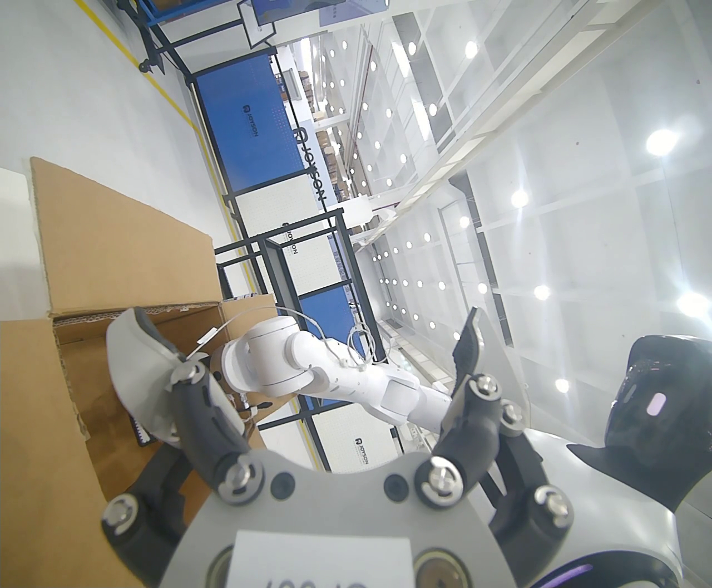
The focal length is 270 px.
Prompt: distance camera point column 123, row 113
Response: About 1.62 m.

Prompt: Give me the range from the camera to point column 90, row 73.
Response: The depth is 1.38 m.

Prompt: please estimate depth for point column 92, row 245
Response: 0.21 m, roughly.

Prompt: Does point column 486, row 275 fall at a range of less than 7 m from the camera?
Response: yes

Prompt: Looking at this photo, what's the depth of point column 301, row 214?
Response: Close to 3.20 m.

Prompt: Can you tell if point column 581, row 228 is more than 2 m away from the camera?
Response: yes

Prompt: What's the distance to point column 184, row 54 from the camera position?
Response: I'd say 2.65 m.

